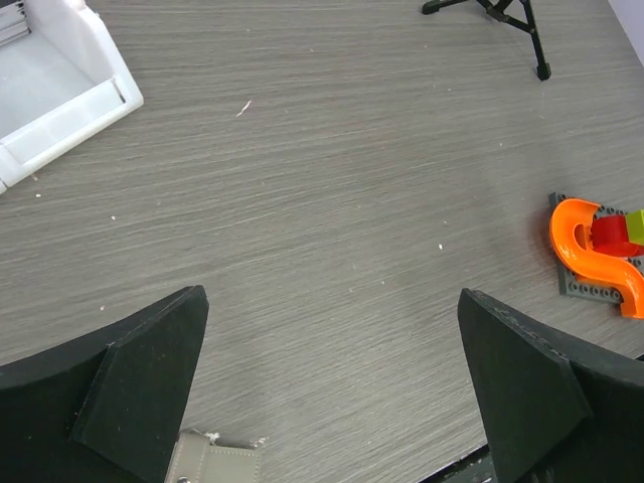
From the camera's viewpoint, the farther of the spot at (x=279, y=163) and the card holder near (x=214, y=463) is the spot at (x=279, y=163).
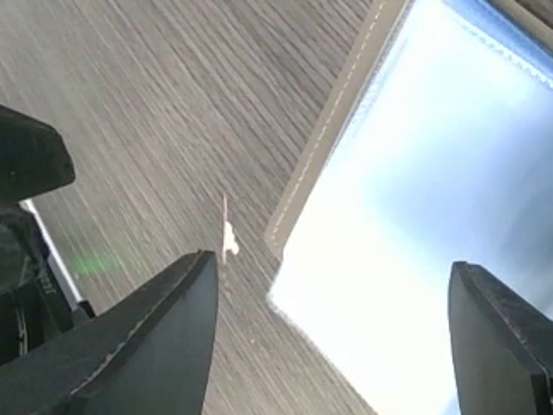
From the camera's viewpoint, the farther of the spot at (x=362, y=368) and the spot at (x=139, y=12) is the spot at (x=139, y=12).
